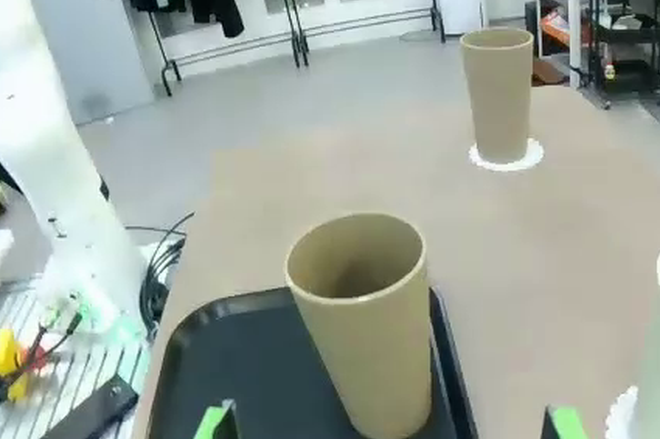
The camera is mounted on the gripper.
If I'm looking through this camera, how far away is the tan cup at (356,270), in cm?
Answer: 37.5 cm.
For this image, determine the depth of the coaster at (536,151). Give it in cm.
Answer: 69.7 cm.
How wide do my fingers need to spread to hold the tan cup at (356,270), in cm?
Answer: 7.3 cm.
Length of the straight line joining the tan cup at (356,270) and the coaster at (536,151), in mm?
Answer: 426 mm.
